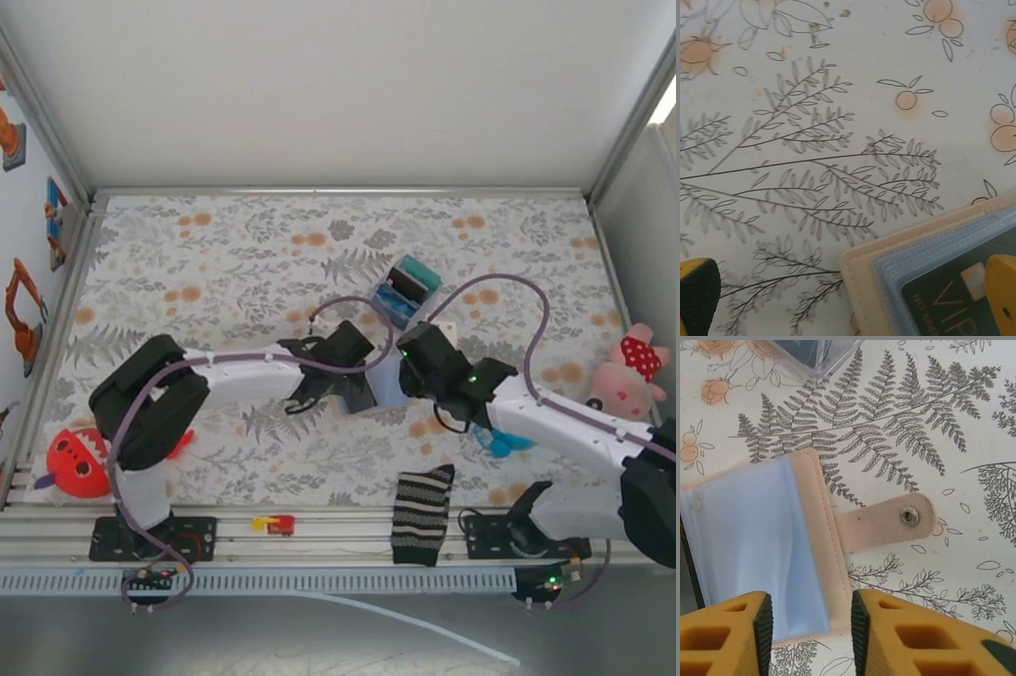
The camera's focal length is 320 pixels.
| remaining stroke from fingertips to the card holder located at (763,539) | 8 centimeters |
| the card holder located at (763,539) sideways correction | 3 centimeters left |
